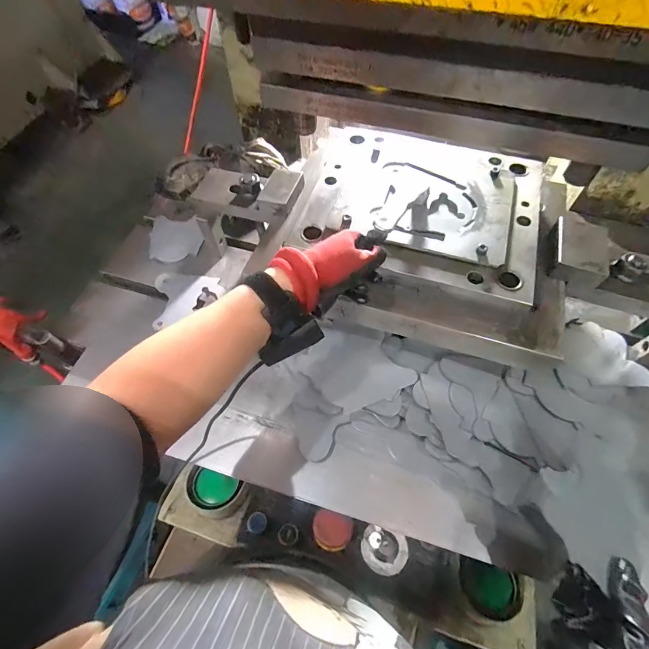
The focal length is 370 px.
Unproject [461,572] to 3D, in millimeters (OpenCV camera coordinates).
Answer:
(194, 351, 528)

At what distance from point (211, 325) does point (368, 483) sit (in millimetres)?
356

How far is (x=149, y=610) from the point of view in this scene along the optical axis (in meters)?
0.21

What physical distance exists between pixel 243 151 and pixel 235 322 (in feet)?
1.90

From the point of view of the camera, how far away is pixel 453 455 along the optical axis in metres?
0.51

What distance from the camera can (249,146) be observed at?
77.8 centimetres

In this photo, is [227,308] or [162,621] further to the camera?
[227,308]

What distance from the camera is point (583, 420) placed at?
20.77 inches

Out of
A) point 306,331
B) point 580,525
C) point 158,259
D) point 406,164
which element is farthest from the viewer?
point 158,259

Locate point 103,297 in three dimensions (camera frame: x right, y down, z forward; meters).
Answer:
(-0.421, -0.051, 0.712)

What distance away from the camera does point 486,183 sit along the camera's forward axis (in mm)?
547

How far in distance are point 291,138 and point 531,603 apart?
38.61 inches

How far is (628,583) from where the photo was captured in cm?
36.8

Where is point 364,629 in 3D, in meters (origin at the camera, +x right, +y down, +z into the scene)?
(0.031, 0.239, 0.292)

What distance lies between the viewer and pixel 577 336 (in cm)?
71.7

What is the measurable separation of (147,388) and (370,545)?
1.413 feet

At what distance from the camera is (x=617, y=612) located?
0.36 m

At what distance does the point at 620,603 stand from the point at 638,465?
9.45 inches

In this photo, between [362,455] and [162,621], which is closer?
[162,621]

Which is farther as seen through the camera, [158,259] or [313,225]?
[158,259]

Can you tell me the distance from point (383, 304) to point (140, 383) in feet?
1.04

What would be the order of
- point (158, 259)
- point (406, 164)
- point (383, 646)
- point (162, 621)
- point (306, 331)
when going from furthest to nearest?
point (158, 259)
point (406, 164)
point (306, 331)
point (383, 646)
point (162, 621)

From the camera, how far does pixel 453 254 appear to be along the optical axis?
0.48 meters
